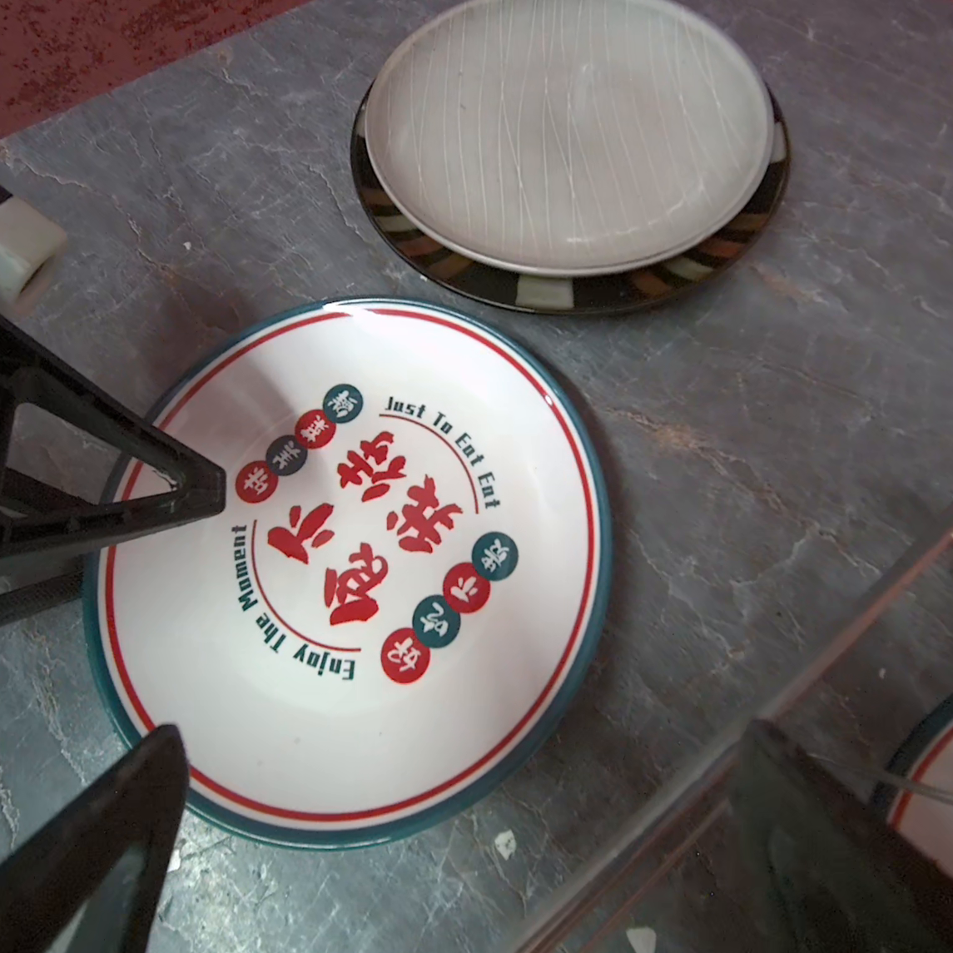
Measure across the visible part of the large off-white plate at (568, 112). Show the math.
True size ≈ 20.3 cm
Edge pixels: (366, 129), (772, 129)
Size in the image = 772 - 366 = 406 px
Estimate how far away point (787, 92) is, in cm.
33.5
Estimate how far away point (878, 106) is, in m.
0.326
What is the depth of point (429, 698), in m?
0.198
